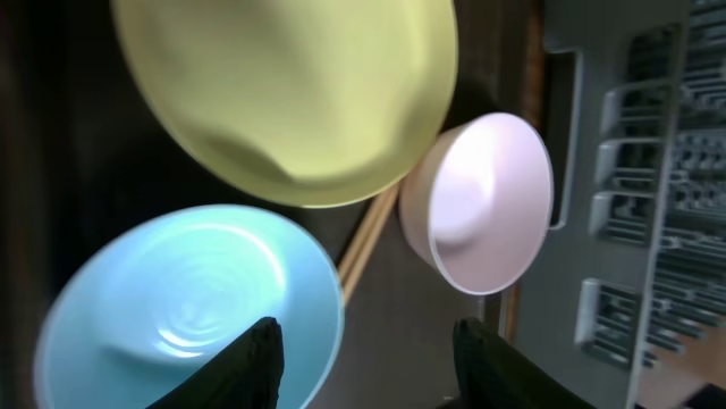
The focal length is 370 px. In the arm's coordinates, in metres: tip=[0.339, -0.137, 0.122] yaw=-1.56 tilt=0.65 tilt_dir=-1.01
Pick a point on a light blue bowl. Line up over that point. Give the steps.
Light blue bowl: pixel (218, 266)
Going straight down, the gripper lands at: (240, 241)
Offset right in the picture ≈ -0.011 m
Offset up in the picture ≈ -0.013 m
Picture right, in the arm's axes = (cos(yaw), sin(yaw)) = (cos(-1.56), sin(-1.56)) = (0.011, -1.000)
Picture up, in the arm's axes = (-sin(yaw), cos(yaw)) = (1.000, 0.011)
Move = offset right · picture right + offset up · picture up = -0.011 · (0.011, -1.000) + (-0.013) · (1.000, 0.011) = (-0.013, 0.011) m
New position = tip + move = (0.339, -0.137) + (-0.013, 0.011) = (0.326, -0.126) m
Distance to move = √((-0.013)² + 0.011²) = 0.017 m
Already lined up (within 0.02 m)? 0.017 < 0.02, so yes
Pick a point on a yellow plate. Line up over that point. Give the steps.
Yellow plate: pixel (296, 89)
Going straight down, the gripper lands at: (240, 241)
Offset right in the picture ≈ 0.035 m
Offset up in the picture ≈ 0.083 m
Picture right, in the arm's axes = (cos(yaw), sin(yaw)) = (cos(-1.56), sin(-1.56)) = (0.011, -1.000)
Picture up, in the arm's axes = (-sin(yaw), cos(yaw)) = (1.000, 0.011)
Move = offset right · picture right + offset up · picture up = 0.035 · (0.011, -1.000) + 0.083 · (1.000, 0.011) = (0.083, -0.034) m
New position = tip + move = (0.339, -0.137) + (0.083, -0.034) = (0.422, -0.171) m
Distance to move = √(0.083² + (-0.034)²) = 0.090 m
Already lined up (within 0.02 m)? 0.090 ≥ 0.02, so no
